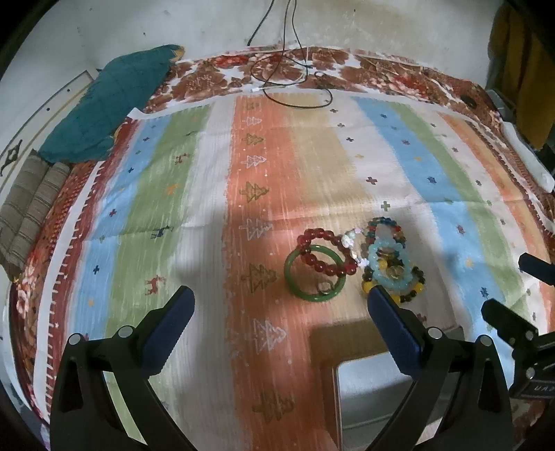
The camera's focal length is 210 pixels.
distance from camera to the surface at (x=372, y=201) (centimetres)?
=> 29.8 centimetres
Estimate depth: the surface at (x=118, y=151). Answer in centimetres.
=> 39.2 centimetres
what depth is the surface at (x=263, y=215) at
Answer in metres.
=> 0.287 metres
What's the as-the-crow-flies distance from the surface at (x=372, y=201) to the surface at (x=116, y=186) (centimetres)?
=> 47.7 centimetres
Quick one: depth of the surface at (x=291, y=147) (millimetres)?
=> 364 millimetres
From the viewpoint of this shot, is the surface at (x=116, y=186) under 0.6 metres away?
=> yep
